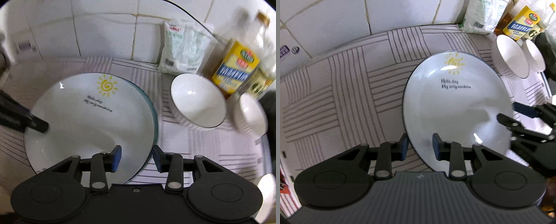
the yellow-labelled bottle located at column 236, row 67 or point column 32, row 93 farther away = Point column 32, row 93.
point column 84, row 81 or point column 236, row 141 farther away = Point column 236, row 141.
point column 110, row 19 or point column 151, row 49 farther away = Point column 151, row 49.
point column 219, row 31 or point column 232, row 88 farther away = Point column 232, row 88.
depth reading for the white bag located at column 183, row 46 = 0.22 m.
point column 151, row 49 / point column 110, row 19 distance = 0.13 m.
Euclidean distance point column 232, row 88 to point column 219, row 31 = 0.15 m.
